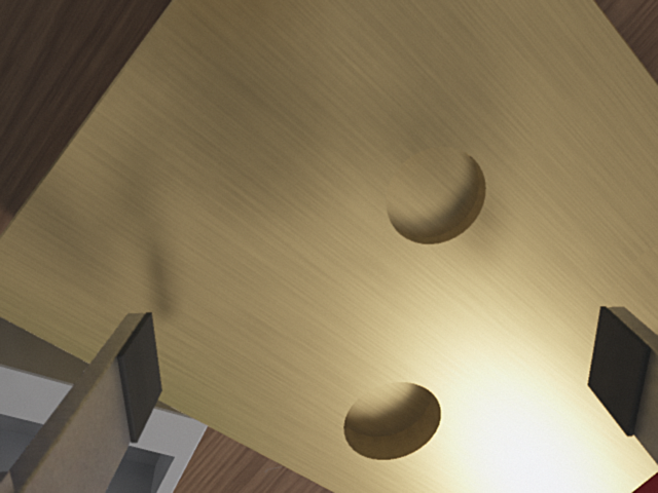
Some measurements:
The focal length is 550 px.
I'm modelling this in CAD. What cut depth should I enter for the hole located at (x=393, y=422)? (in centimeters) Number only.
1.0
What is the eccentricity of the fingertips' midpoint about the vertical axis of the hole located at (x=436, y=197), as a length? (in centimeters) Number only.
3.4
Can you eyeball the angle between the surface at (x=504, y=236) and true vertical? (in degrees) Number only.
90
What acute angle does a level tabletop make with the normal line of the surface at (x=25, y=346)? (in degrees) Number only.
0
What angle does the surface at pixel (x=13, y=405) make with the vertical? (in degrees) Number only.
90
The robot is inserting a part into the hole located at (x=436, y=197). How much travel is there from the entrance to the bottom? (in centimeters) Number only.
0.4
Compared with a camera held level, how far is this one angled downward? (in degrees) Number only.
64
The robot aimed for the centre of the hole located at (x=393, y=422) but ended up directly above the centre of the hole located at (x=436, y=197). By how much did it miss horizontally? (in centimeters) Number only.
7.1
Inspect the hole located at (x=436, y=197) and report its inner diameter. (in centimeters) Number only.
2.5
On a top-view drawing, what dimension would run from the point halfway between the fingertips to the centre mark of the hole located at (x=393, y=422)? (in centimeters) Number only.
4.5
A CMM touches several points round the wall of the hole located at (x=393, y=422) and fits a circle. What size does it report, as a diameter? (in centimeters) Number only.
3.0
